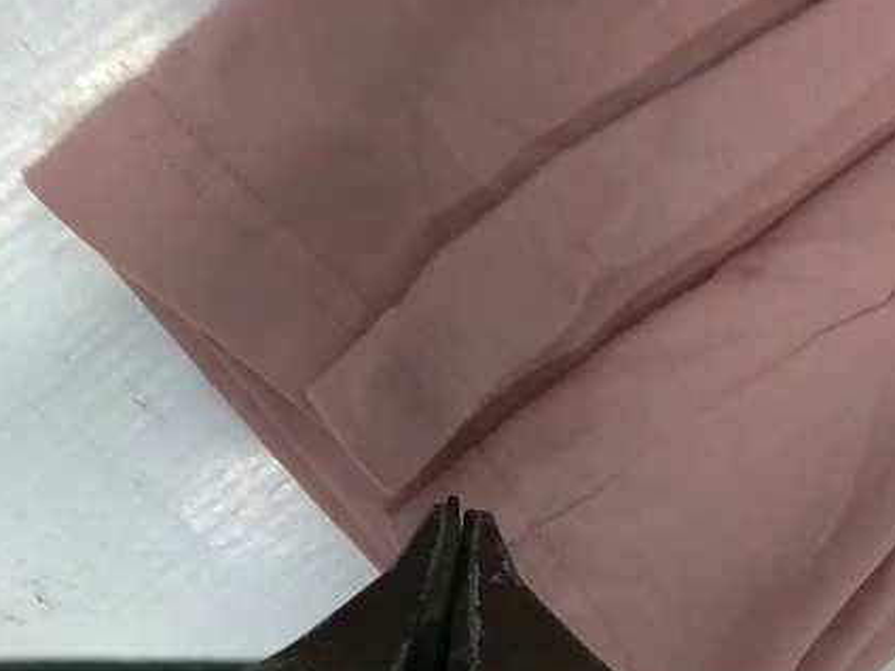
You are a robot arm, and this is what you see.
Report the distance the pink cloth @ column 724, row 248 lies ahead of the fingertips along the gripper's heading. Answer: The pink cloth @ column 724, row 248 is 6.2 cm ahead.
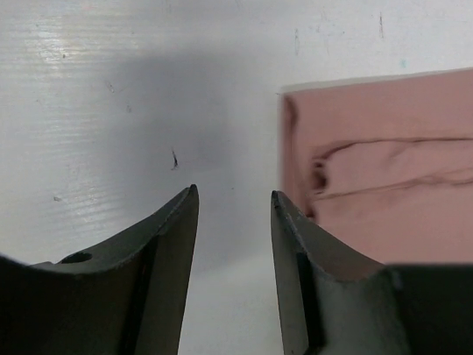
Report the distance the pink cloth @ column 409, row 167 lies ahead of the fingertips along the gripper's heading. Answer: The pink cloth @ column 409, row 167 is 8.0 cm ahead.
